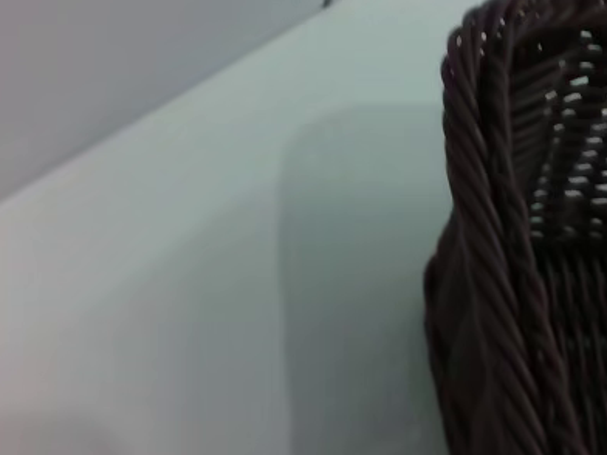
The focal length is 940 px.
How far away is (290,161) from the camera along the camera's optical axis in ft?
1.240

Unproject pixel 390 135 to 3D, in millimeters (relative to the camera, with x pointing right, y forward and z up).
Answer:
(36, 388, 38)

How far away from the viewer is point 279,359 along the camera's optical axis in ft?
1.127

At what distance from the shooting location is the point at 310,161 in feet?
1.241

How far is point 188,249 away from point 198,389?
55 mm

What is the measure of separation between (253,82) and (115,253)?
0.093m

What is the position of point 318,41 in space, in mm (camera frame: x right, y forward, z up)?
(6, 408, 81)

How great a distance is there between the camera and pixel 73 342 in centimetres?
33.6

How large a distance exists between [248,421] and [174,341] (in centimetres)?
3.9

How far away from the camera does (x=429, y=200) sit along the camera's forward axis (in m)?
0.381

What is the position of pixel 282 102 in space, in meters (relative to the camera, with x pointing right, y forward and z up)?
(-0.009, 0.389, 0.052)

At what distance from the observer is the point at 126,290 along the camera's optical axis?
0.349 metres

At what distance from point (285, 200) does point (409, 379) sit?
0.085 meters

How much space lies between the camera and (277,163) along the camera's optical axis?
37.7cm

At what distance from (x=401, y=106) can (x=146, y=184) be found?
0.368ft

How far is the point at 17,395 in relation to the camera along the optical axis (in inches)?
12.79

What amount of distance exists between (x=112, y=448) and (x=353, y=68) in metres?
0.184

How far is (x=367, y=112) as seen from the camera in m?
0.392
